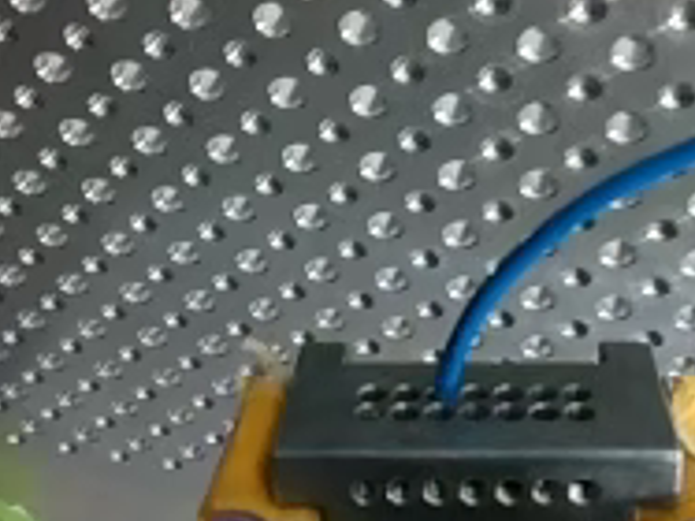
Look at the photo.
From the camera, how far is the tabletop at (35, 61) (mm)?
284
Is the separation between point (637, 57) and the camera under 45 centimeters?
yep
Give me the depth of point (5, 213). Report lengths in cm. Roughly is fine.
33
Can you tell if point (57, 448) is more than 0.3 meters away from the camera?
yep
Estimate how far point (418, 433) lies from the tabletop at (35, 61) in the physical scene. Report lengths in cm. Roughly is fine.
20
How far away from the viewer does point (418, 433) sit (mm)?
113
